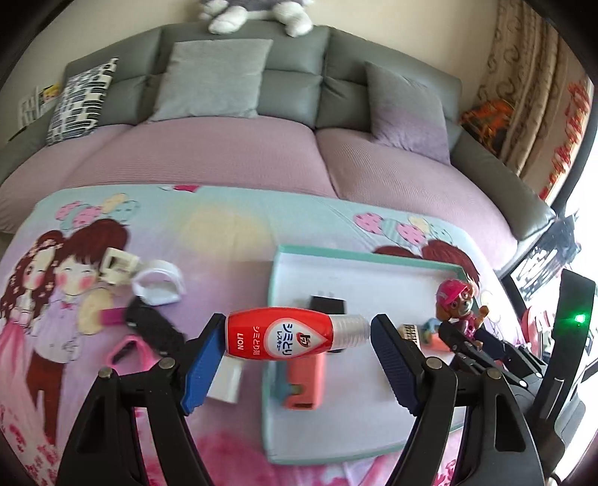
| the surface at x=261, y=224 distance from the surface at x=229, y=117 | 21.9 inches. |
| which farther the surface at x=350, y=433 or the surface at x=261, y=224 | The surface at x=261, y=224. |
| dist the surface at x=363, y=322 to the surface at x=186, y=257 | 9.4 inches. |
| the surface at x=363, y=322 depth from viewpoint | 4.5 inches. |
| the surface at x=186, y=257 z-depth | 10.6 inches. |
